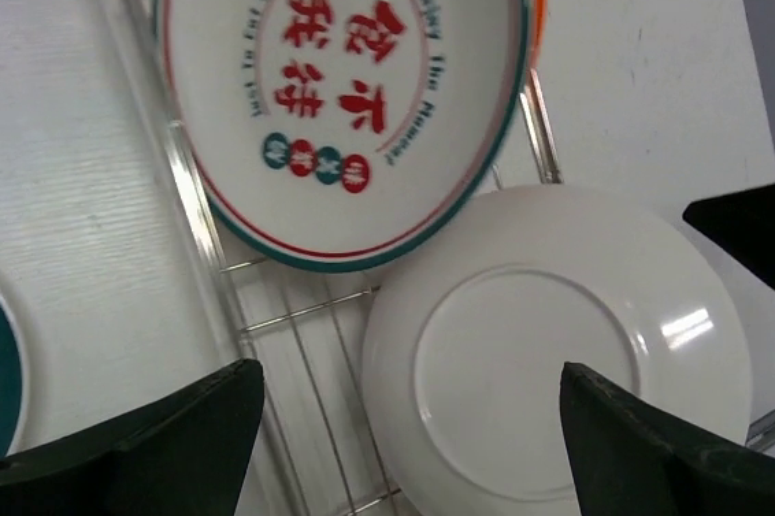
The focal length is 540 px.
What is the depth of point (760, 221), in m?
0.296
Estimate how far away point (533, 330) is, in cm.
25.9
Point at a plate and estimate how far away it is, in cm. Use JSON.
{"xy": [545, 277], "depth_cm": 25.8}
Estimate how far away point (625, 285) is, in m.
0.246
